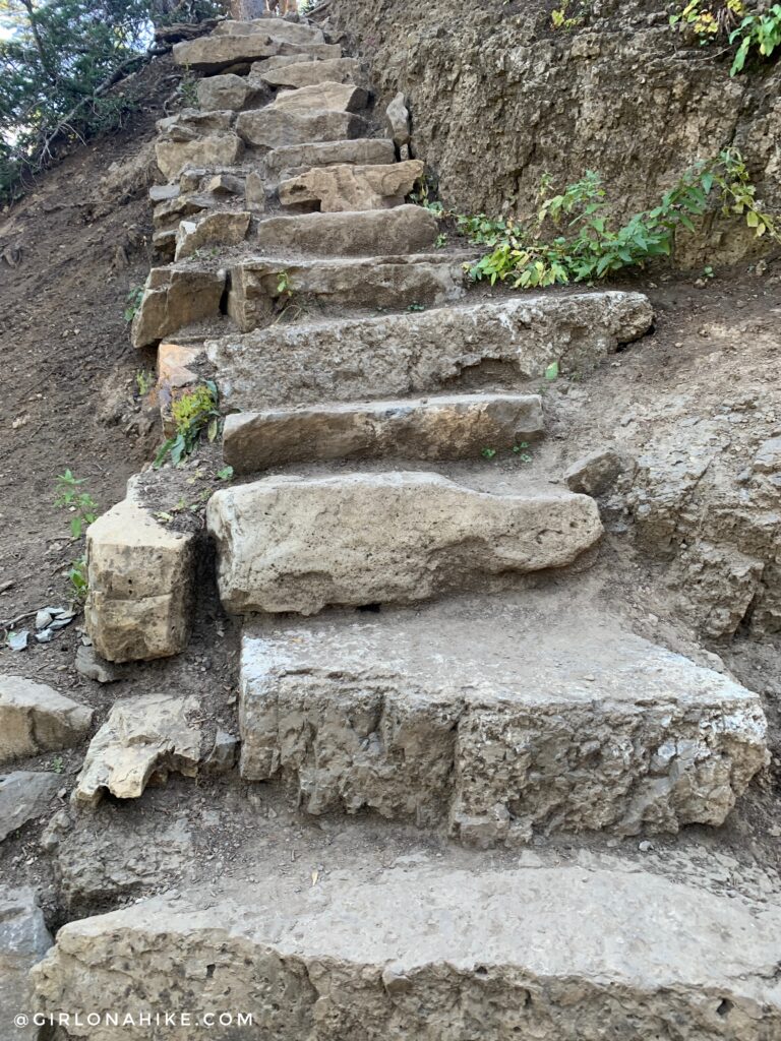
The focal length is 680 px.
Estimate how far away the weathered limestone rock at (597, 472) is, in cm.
249.6
